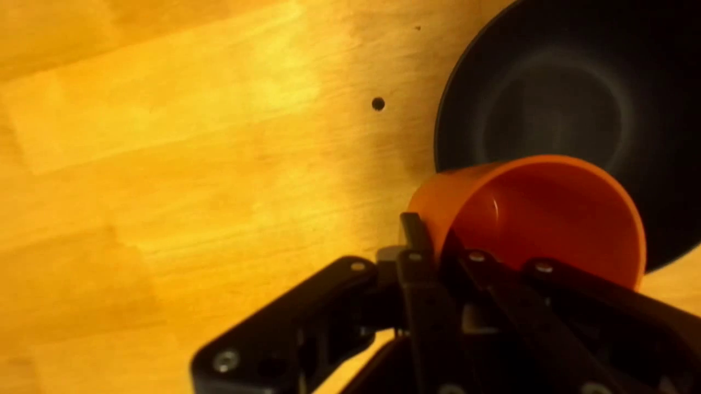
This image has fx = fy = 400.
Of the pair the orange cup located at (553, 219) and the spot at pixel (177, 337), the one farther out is the spot at pixel (177, 337).
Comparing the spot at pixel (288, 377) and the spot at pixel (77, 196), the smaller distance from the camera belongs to the spot at pixel (288, 377).
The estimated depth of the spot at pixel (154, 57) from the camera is 0.322 m.
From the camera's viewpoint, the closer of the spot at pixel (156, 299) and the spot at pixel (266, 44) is the spot at pixel (266, 44).
